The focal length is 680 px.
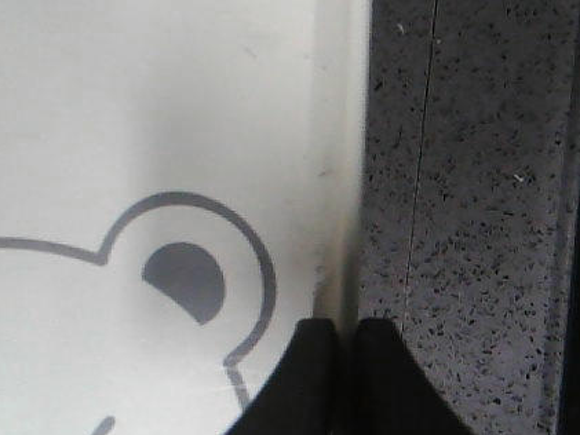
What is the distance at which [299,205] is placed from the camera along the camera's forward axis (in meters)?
0.134

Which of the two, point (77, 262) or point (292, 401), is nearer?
point (292, 401)

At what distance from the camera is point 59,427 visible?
153 mm

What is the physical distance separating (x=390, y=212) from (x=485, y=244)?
3.9 cm

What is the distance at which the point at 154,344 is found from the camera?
149 millimetres

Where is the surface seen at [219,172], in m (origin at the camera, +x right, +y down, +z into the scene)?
(-0.014, -0.009, 0.140)

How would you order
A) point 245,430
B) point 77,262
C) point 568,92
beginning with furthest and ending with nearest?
point 568,92, point 77,262, point 245,430

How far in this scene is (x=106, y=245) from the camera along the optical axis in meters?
0.148

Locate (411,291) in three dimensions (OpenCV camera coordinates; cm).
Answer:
(4.8, 2.9, 26.8)

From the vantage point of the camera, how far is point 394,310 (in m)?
0.269

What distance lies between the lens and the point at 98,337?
0.151 meters

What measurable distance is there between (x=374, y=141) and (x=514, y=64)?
0.204 ft

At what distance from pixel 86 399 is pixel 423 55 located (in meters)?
0.183

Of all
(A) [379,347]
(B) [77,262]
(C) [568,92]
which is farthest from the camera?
(C) [568,92]

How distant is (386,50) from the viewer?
27.2 cm

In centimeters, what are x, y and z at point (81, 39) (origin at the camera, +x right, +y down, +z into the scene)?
(-4.2, -3.6, 14.1)

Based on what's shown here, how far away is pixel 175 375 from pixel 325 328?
5.0 cm

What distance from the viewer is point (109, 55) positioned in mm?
141

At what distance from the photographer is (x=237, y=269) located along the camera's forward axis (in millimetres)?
141

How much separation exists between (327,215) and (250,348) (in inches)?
1.33

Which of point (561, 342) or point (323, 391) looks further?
point (561, 342)

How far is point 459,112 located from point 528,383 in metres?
0.108

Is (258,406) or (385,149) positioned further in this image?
(385,149)
